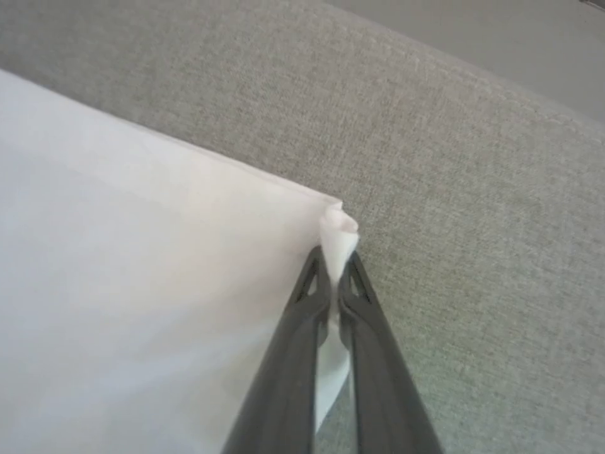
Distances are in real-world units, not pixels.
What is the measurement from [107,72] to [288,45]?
0.246 ft

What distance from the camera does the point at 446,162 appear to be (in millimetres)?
117

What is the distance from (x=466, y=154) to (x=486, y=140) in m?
0.011

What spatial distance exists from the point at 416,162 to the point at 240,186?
0.221 ft

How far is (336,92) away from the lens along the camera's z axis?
0.401 feet

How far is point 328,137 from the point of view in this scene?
12.1 centimetres

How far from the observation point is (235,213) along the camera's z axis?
0.107 meters

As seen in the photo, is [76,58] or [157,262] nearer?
[157,262]

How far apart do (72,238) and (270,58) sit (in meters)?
0.099

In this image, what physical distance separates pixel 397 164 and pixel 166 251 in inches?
3.54

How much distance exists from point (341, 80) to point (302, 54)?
1.9 centimetres

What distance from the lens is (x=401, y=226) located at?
11.5 centimetres

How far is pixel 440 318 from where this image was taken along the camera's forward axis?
11.1 centimetres

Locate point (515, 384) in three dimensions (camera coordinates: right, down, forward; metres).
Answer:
(0.078, 0.058, 0.107)

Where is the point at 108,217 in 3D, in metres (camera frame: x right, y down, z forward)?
(-0.066, -0.003, 0.109)

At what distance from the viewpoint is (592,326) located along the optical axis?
4.25 inches

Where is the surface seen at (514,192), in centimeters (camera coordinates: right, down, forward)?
(8.2, -1.4, 11.5)

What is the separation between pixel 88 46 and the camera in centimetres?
12.9

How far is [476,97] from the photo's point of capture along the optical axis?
12.0 centimetres
